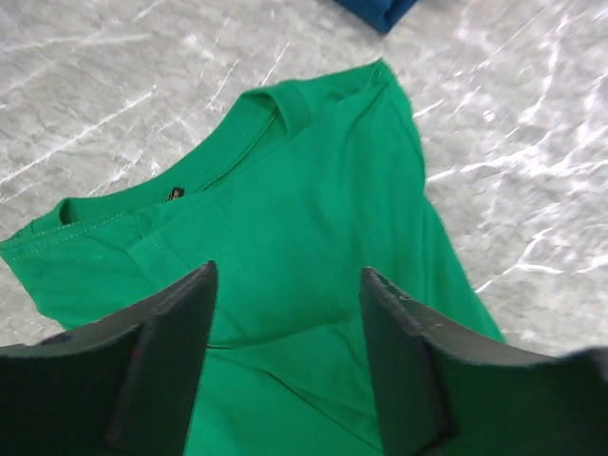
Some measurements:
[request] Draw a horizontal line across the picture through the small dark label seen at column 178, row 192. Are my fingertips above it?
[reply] no
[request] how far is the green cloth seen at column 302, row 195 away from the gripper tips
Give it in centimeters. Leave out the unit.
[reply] 8.4
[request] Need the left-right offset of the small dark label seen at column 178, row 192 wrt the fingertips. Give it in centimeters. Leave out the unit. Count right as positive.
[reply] -7.1
